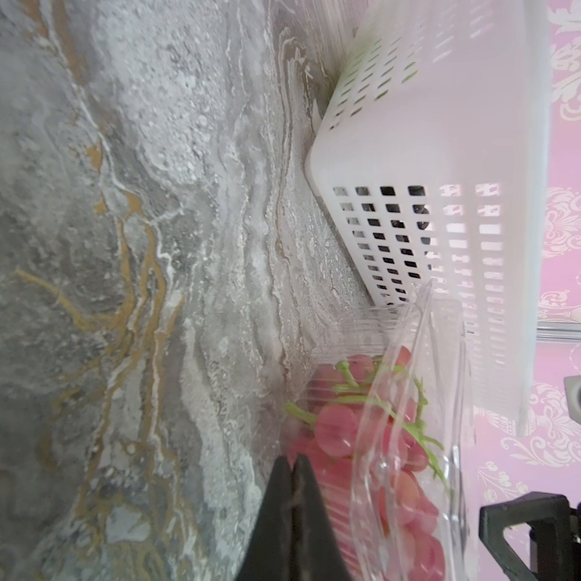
By how much should the gripper move forward to bring its tips level with the white basket at (427,162)?
78 mm
How far do the fingertips need to slide left or right to match up with the white basket at (427,162)?
right 55 mm
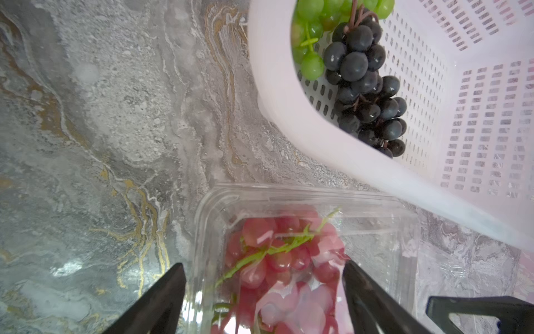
By how much should the gripper move forward to bring its tips level with the container at (377,227)?
114 mm
How far do the fingertips need to slide left or right to match up with the white basket at (459,46)?
right 261 mm
